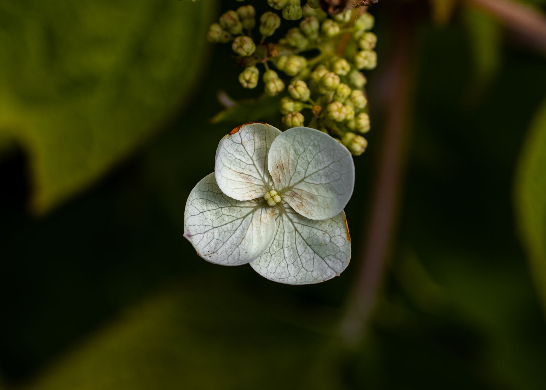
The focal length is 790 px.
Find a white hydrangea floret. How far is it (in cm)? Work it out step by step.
Position in the image: (274, 204)
Edges: (185, 206), (347, 201)
Size in the image = √((347 - 185)² + (206 - 201)²) = 162 px
Physical size ≈ 3.3 cm
Distance from the camera = focal length · physical size / size in the image = 790 · 3.3 / 162 = 16.1 cm
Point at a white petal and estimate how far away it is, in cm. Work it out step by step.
Position in the image: (305, 249)
Edges: (252, 266), (348, 236)
Size in the image = √((348 - 252)² + (266 - 236)²) = 101 px
Physical size ≈ 2.0 cm
Distance from the camera = focal length · physical size / size in the image = 790 · 2.0 / 101 = 15.6 cm
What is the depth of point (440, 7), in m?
0.218
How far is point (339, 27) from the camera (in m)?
0.171
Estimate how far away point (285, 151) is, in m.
0.154
